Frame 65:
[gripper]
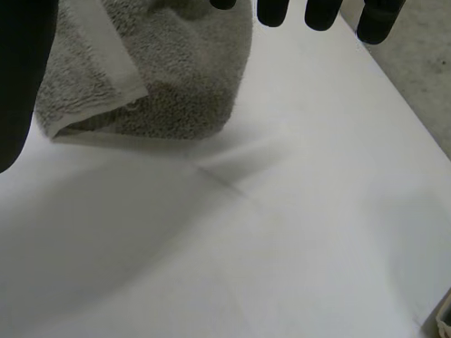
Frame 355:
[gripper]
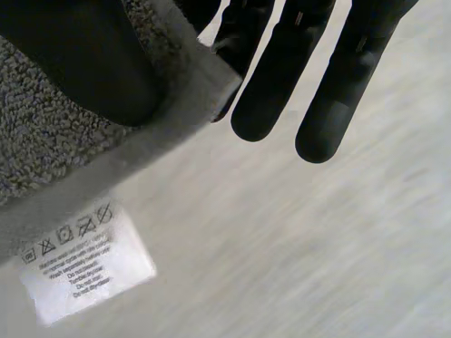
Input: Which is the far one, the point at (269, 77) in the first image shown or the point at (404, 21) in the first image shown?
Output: Farther: the point at (404, 21) in the first image shown
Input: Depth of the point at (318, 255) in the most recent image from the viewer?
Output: 23.0 in from the camera.
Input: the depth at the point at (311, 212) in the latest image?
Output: It's roughly 22.7 in from the lens.
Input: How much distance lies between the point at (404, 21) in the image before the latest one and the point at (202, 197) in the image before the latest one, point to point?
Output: About 21.2 in, straight-line.
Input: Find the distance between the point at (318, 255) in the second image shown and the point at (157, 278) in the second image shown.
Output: 10.1 in or so.
